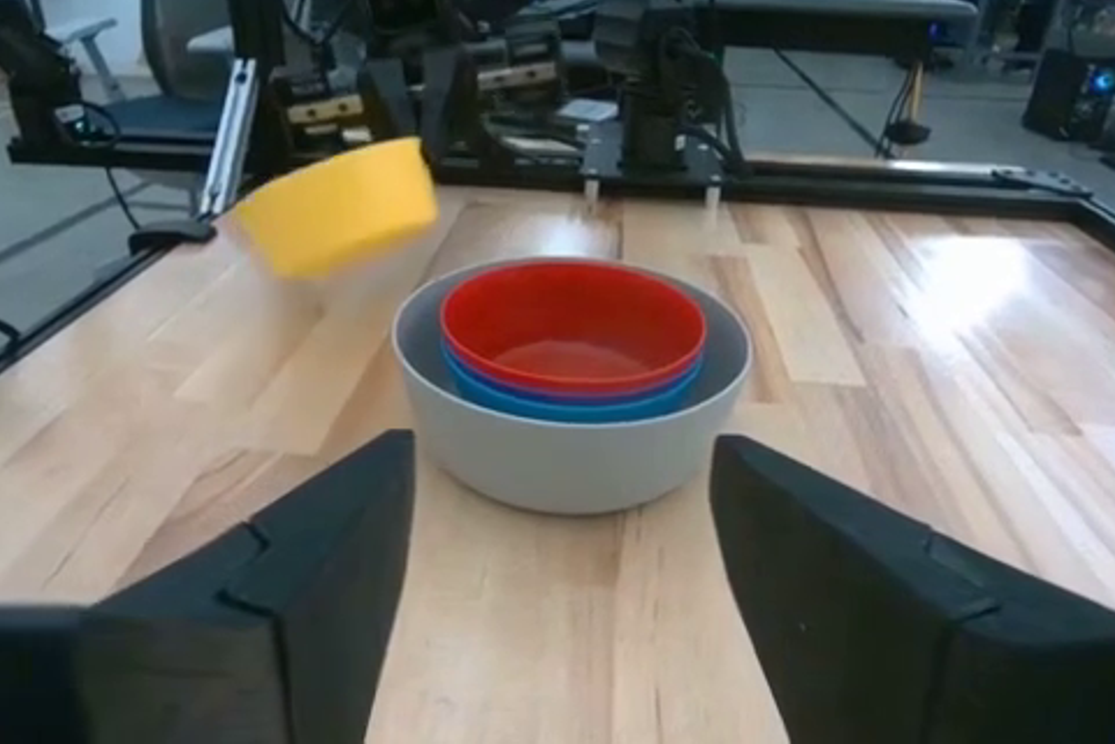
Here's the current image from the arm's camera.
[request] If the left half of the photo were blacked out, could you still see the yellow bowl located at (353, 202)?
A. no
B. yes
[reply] A
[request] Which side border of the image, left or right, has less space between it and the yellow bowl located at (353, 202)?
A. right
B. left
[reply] B
